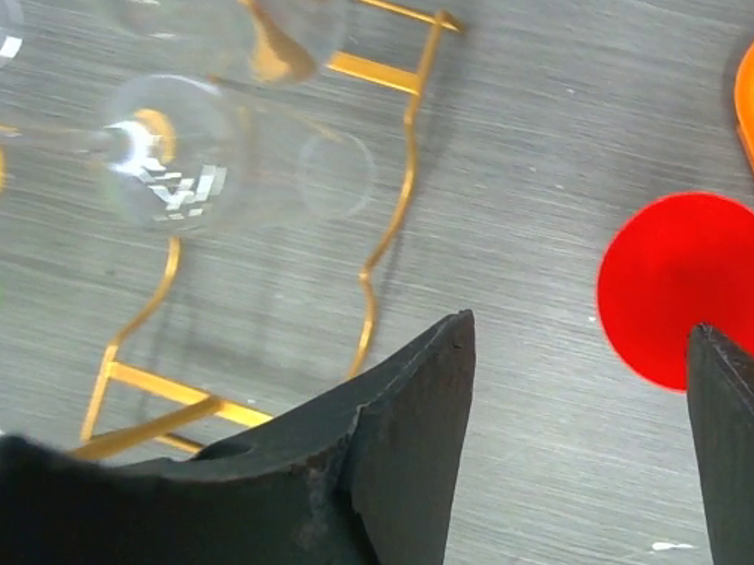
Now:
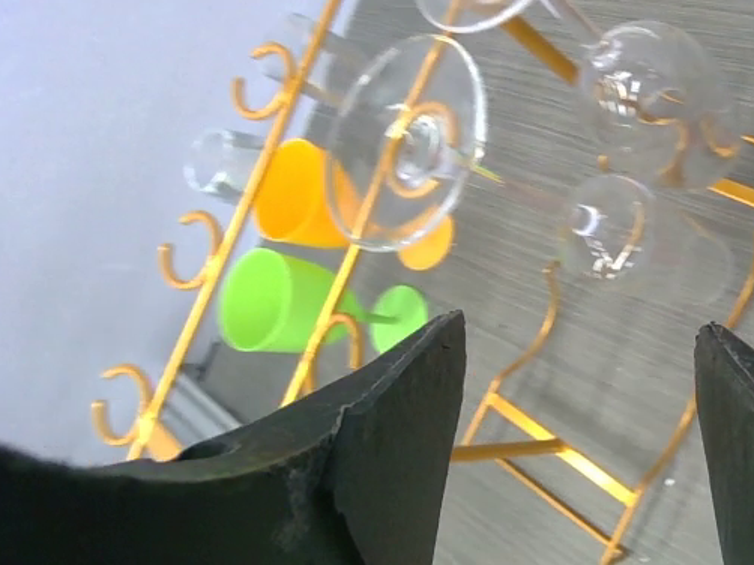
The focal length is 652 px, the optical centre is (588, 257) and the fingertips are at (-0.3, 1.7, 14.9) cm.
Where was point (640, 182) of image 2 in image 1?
[202, 81]
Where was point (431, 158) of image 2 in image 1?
out of view
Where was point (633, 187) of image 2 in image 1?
[192, 88]
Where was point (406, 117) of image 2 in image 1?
out of view
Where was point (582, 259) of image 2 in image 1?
[137, 202]
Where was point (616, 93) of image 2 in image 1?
out of view
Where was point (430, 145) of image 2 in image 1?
out of view
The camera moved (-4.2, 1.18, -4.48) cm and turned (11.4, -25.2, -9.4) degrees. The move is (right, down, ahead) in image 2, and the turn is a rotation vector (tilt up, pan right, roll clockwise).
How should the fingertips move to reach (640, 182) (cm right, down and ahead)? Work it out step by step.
In image 1: (202, 81)
Lens distortion: small
Corrected for the turn = (202, 81) rotated by (-11.4, 25.2, 9.4) degrees = (550, 200)
Parallax in x = 550 - 640 = -90 px
Pixels from centre = 550 - 588 = -38 px
Depth = (focal length * move right - pixels from centre * move ahead) / parallax = (652 * (-4.2) - (-38) * (-4.48)) / (-90) = (-2738.4 - 170.24) / (-90) = -2908.64 / (-90) = 32.3 cm
Right of the camera = (x - centre x) * depth / focal length = (640 - 588) * 32.3 / 652 = 2.6 cm
Down from the camera = (y - centre y) * depth / focal length = (182 - 257) * 32.3 / 652 = -3.7 cm
From the fingertips = (right, down, depth) - fingertips = (2.6, -3.7, 32.3) - (-0.3, 1.7, 14.9) = (2.9, -5.4, 17.4) cm
If I closed now, would that point be between the fingertips? no
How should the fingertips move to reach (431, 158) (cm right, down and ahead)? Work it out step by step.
In image 1: out of view, so can't triangulate
Estimated depth: about 21.1 cm
Right of the camera = (x - centre x) * depth / focal length = (431 - 588) * 21.1 / 652 = -5.1 cm
Down from the camera = (y - centre y) * depth / focal length = (158 - 257) * 21.1 / 652 = -3.2 cm
From the fingertips = (right, down, depth) - fingertips = (-5.1, -3.2, 21.1) - (-0.3, 1.7, 14.9) = (-4.8, -4.9, 6.2) cm
If I closed now, would that point be between the fingertips? no
